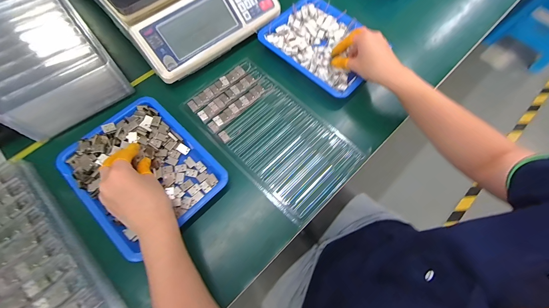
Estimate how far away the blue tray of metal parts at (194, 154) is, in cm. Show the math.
Edge pixels: (97, 126), (182, 225)
True size ≈ 19.9 cm
Size in pixels = √((182 − 97)² + (225 − 126)²) = 130 px
Focal length ≈ 250 px
Depth = focal length × true size ÷ size in pixels = 250 × 19.9 ÷ 130 = 38.3 cm
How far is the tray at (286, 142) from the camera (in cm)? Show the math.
Edge pixels: (217, 78), (333, 194)
True size ≈ 28.4 cm
Size in pixels = √((333 − 217)² + (194 − 78)²) = 164 px
Depth = focal length × true size ÷ size in pixels = 250 × 28.4 ÷ 164 = 43.3 cm
